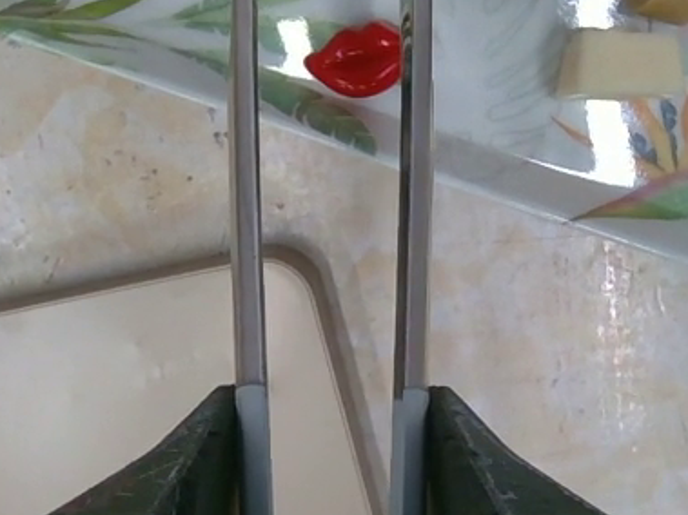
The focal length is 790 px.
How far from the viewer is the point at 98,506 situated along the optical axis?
86mm

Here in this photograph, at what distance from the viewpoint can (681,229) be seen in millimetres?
218

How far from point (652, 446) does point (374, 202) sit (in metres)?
0.12

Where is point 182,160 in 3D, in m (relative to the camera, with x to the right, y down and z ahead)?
(-0.048, -0.029, 0.237)

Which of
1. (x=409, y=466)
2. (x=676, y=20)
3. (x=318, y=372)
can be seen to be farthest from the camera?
(x=318, y=372)

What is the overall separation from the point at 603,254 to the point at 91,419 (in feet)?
0.56

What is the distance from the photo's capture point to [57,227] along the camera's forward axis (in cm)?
24.6

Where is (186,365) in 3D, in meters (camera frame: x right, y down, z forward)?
(-0.051, 0.035, 0.252)

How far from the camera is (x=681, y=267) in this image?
0.756 ft

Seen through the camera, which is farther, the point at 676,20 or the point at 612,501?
the point at 612,501

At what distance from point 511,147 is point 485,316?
0.05 meters

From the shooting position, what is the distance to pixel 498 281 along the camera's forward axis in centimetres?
23.7

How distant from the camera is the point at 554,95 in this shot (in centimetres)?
21.7

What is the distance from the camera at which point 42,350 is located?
0.838 ft

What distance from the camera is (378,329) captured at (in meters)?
0.24

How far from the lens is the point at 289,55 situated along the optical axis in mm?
221

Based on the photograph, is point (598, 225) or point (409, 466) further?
point (598, 225)

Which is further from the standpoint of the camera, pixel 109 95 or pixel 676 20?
pixel 109 95

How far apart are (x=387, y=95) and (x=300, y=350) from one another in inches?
3.27

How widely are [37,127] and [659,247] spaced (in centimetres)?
18.3

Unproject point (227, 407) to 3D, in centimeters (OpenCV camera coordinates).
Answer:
(-1.8, 2.4, 12.3)

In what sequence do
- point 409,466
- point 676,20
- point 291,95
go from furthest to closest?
point 291,95, point 676,20, point 409,466
